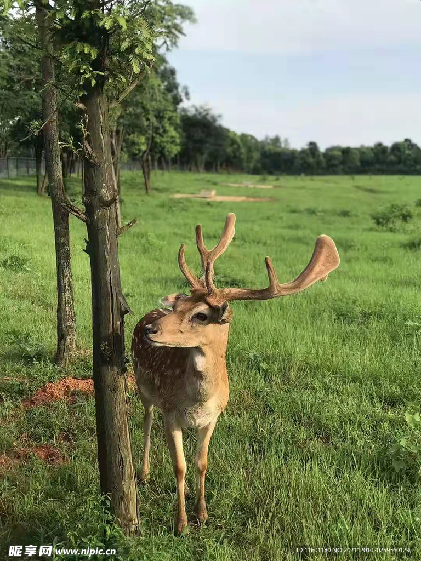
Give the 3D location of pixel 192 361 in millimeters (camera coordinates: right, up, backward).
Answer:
(-105, -480, -2766)

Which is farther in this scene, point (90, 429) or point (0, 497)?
point (90, 429)

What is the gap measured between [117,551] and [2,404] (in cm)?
212

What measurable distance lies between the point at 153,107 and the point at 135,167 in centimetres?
3508

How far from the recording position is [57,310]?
4.83 meters

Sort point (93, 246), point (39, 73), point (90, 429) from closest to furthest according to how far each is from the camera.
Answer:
point (93, 246), point (90, 429), point (39, 73)

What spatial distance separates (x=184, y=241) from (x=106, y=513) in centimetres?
980

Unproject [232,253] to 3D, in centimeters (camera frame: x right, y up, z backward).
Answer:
(50, 62, -1088)

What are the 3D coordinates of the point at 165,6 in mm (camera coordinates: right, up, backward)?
(-680, 4120, -7062)

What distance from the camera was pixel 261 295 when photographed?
2660 mm

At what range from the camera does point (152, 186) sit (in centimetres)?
3538

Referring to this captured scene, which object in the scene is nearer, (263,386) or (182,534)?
(182,534)

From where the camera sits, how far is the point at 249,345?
17.6 feet

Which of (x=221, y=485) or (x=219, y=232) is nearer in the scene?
(x=221, y=485)

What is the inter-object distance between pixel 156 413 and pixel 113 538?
1.63 metres

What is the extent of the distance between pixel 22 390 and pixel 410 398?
358 centimetres

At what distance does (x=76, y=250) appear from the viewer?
9.55 meters

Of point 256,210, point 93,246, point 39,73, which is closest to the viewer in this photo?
point 93,246

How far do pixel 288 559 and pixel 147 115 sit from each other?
60.2 ft

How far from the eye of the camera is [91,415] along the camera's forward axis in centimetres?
398

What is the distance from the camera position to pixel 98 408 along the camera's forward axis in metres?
2.66

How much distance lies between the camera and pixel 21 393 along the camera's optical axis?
433 centimetres

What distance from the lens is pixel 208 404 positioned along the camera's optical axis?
2.84 metres
